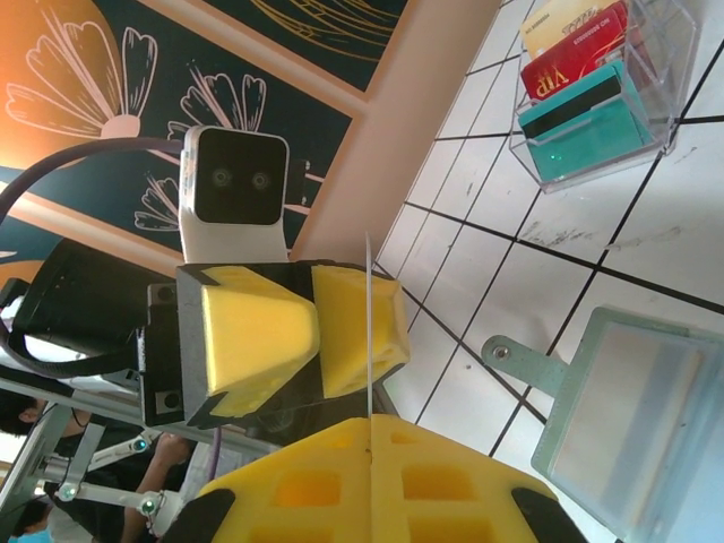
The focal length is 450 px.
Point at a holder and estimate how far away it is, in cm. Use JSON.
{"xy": [627, 129], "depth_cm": 27.8}
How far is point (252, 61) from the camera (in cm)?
64.7
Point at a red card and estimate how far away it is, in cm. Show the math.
Pixel: (571, 59)
Opposite edges: (527, 91), (626, 20)
Size in the image = √((626 − 527)² + (91 − 20)²) = 122 px
Physical size ≈ 8.3 cm
Distance from the camera = focal length × physical size ÷ size in the image = 450 × 8.3 ÷ 122 = 30.6 cm
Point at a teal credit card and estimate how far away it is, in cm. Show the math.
Pixel: (584, 127)
Opposite edges: (527, 143), (639, 100)
Size in the image = √((639 − 527)² + (143 − 100)²) = 120 px
Physical size ≈ 7.7 cm
Distance from the camera = focal length × physical size ÷ size in the image = 450 × 7.7 ÷ 120 = 28.9 cm
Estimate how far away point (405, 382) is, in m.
0.45
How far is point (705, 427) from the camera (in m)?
0.19
